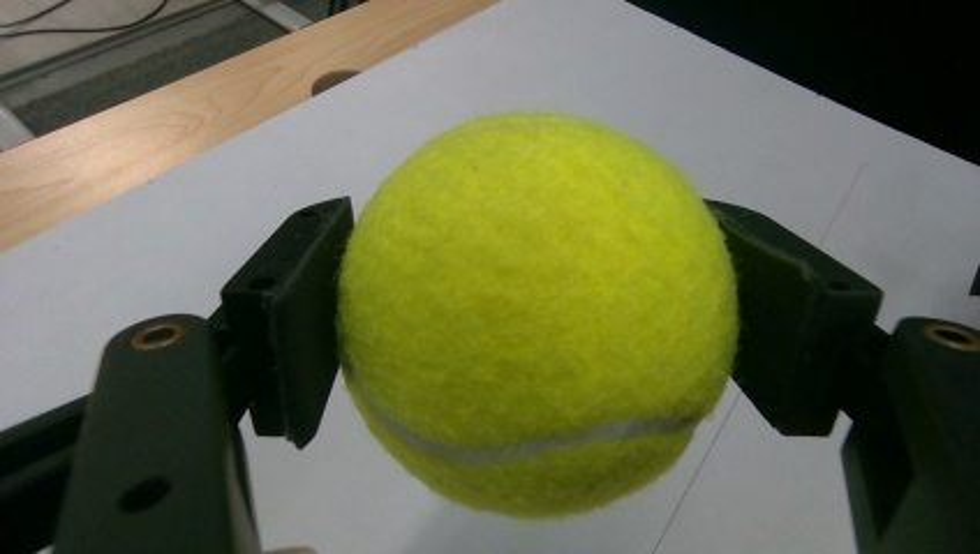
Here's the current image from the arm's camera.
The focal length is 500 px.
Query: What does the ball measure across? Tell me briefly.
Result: Probably around 67 mm.
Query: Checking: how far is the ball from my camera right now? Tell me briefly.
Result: 70 mm.
